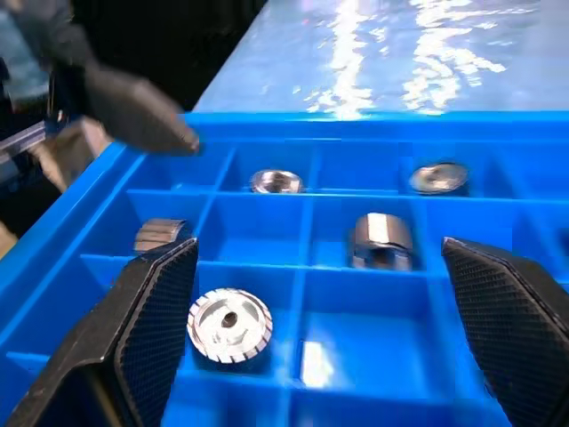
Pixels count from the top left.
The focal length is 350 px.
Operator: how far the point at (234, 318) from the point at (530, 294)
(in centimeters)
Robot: Around 11 cm.
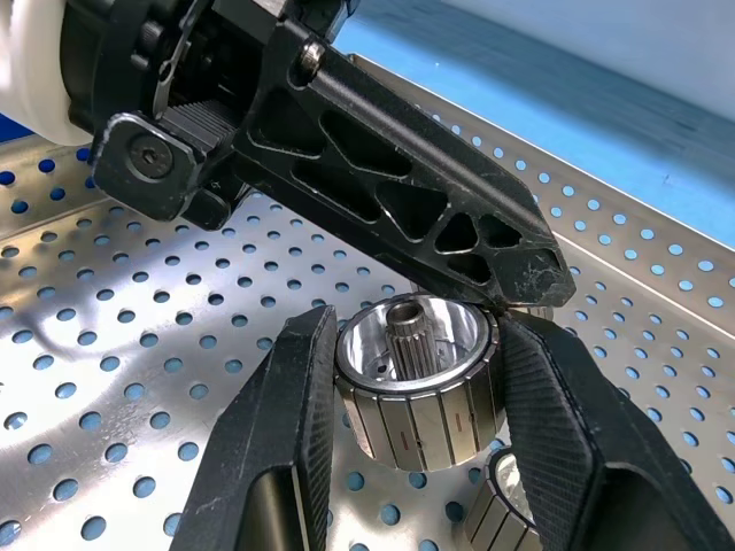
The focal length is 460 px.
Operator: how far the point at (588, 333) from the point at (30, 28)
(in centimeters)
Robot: Around 22 cm.
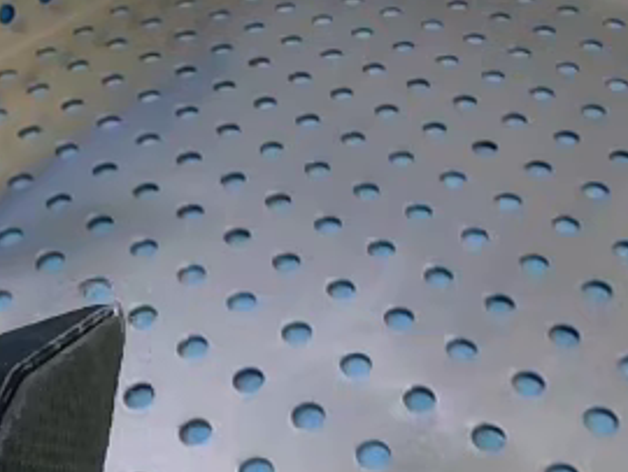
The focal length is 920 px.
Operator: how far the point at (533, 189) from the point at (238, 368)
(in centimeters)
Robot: Around 8 cm.
